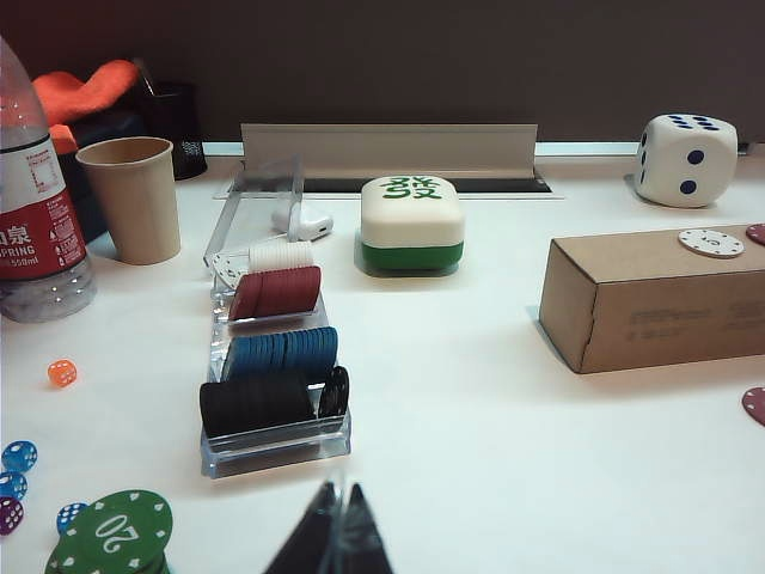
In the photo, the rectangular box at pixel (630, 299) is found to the right of the gripper.
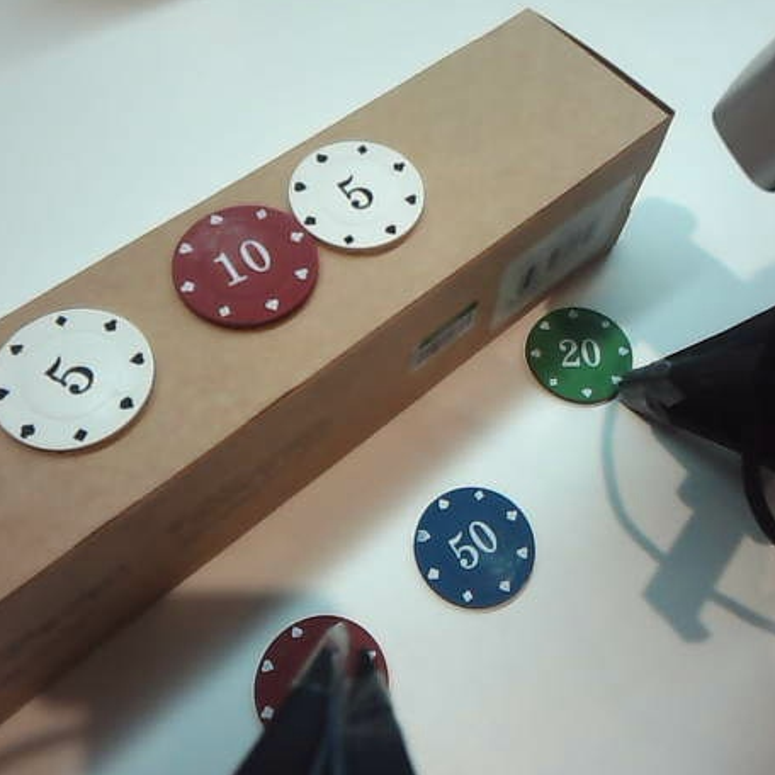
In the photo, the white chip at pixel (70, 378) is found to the left of the gripper.
